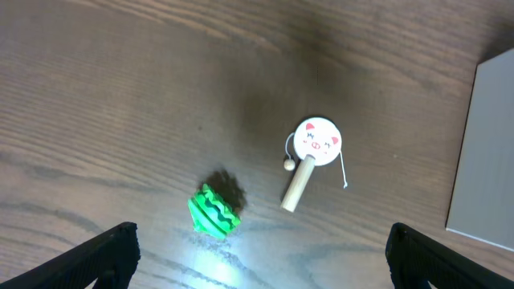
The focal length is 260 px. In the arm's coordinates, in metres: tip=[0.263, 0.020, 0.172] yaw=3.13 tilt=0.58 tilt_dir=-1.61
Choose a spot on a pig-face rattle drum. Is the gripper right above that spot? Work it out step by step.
Pig-face rattle drum: pixel (316, 140)
Where the gripper would land: (255, 197)
Offset right in the picture: about 0.064 m
Offset up in the picture: about 0.061 m
Picture right, in the arm's axes = (cos(yaw), sin(yaw)) = (cos(3.13), sin(3.13)) = (-1.000, 0.012)
Picture up, in the arm's axes = (-sin(yaw), cos(yaw)) = (-0.012, -1.000)
Move = offset right * picture right + offset up * picture up = 0.064 * (-1.000, 0.012) + 0.061 * (-0.012, -1.000) = (-0.065, -0.060) m
Goal = tip + move = (0.263, 0.020) + (-0.065, -0.060) = (0.198, -0.040) m
Distance to move = sqrt((-0.065)^2 + (-0.060)^2) = 0.088 m
Lined up (within 0.02 m)? 0.088 >= 0.02, so no
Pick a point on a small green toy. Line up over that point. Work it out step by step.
Small green toy: pixel (217, 221)
Where the gripper would land: (255, 197)
Offset right in the picture: about -0.033 m
Offset up in the picture: about -0.016 m
Picture right, in the arm's axes = (cos(yaw), sin(yaw)) = (cos(3.13), sin(3.13)) = (-1.000, 0.012)
Picture up, in the arm's axes = (-sin(yaw), cos(yaw)) = (-0.012, -1.000)
Move = offset right * picture right + offset up * picture up = -0.033 * (-1.000, 0.012) + (-0.016) * (-0.012, -1.000) = (0.033, 0.016) m
Goal = tip + move = (0.263, 0.020) + (0.033, 0.016) = (0.296, 0.036) m
Distance to move = sqrt(0.033^2 + 0.016^2) = 0.037 m
Lined up before moving (within 0.02 m)? 0.037 >= 0.02, so no
